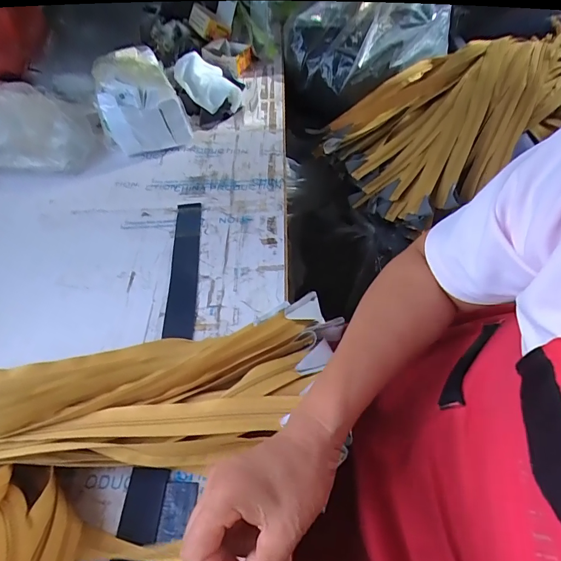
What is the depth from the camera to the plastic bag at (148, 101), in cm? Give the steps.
Edges: (120, 49), (155, 151)
Physical span across the view ≈ 19.9 cm
Apparent span = √((155 − 120)² + (151 − 49)²) = 108 px
Focal length ≈ 400 px
Depth = focal length × physical span / apparent span = 400 × 19.9 / 108 = 73.7 cm
